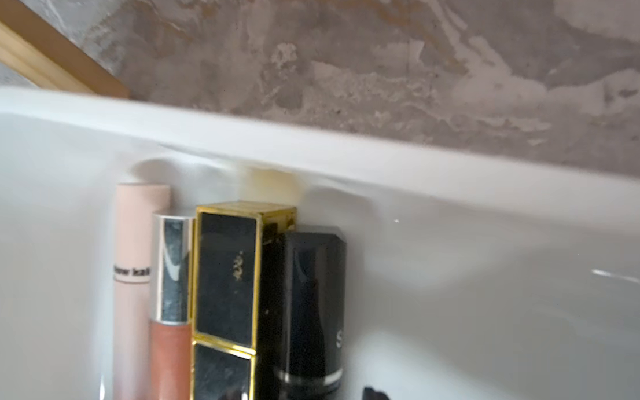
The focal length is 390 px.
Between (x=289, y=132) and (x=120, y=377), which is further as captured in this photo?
(x=120, y=377)

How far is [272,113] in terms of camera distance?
0.130 meters

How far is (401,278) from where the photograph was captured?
11.5 centimetres

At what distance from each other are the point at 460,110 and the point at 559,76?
24mm

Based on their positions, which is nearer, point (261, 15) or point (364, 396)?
point (364, 396)

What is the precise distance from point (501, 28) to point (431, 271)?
6.4 cm

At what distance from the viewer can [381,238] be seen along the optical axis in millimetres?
117

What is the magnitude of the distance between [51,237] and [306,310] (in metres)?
0.093

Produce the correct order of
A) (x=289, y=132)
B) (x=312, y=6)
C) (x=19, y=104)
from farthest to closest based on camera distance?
1. (x=312, y=6)
2. (x=19, y=104)
3. (x=289, y=132)

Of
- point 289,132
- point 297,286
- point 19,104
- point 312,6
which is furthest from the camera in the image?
point 312,6

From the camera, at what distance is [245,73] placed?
0.134 meters

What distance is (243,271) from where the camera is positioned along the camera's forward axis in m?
0.108

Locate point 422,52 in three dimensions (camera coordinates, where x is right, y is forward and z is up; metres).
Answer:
(0.029, 0.112, 0.040)

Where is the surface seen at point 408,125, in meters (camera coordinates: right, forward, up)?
(0.026, 0.114, 0.020)

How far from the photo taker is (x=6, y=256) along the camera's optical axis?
0.119 meters

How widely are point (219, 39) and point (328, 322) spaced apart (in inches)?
3.86

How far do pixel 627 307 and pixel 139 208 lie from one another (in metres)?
0.139

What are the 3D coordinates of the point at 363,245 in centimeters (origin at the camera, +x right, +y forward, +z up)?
(1.3, 12.0, -1.3)

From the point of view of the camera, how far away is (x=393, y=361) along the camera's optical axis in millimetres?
117

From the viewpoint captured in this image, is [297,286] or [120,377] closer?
[297,286]

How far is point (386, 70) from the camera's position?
0.380 ft

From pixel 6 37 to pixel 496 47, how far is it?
0.139 m

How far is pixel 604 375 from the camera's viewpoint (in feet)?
0.316
